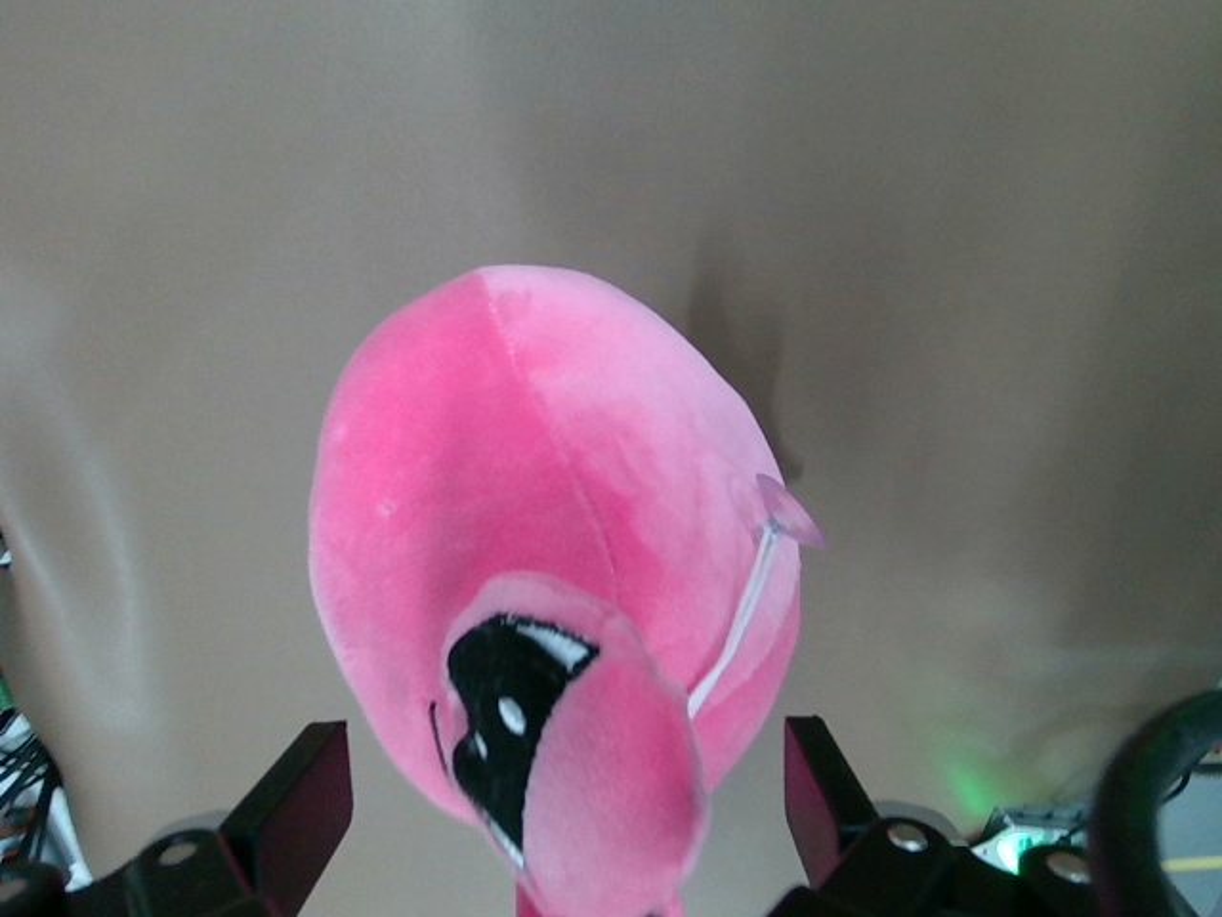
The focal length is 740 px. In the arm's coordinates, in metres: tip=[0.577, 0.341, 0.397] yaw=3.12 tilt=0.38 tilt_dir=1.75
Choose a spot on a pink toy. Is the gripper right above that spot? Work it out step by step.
Pink toy: pixel (554, 568)
Where the gripper would land: (566, 723)
Offset right in the picture ≈ -0.001 m
Offset up in the picture ≈ 0.002 m
Picture right, in the arm's axes = (cos(yaw), sin(yaw)) = (cos(3.12), sin(3.12)) = (-1.000, 0.022)
Picture up, in the arm's axes = (-sin(yaw), cos(yaw)) = (-0.022, -1.000)
Move = offset right · picture right + offset up · picture up = -0.001 · (-1.000, 0.022) + 0.002 · (-0.022, -1.000) = (0.001, -0.002) m
Goal = tip + move = (0.577, 0.341) + (0.001, -0.002) = (0.578, 0.339) m
Length of the move = √(0.001² + (-0.002)²) = 0.002 m
Lined up (within 0.02 m)? 0.002 < 0.02, so yes
